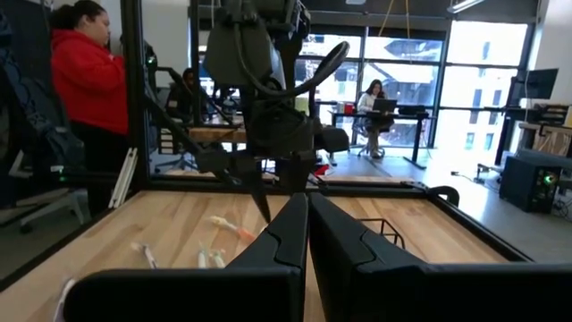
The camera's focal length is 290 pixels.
depth of point (47,200): 2.4 metres
point (481,216) vs point (378,117) nearer camera: point (481,216)
Euclidean point (472,145)–point (560,146): 1.6 metres
depth difference (point (560,146) farther than point (29,301)): 2.6 metres
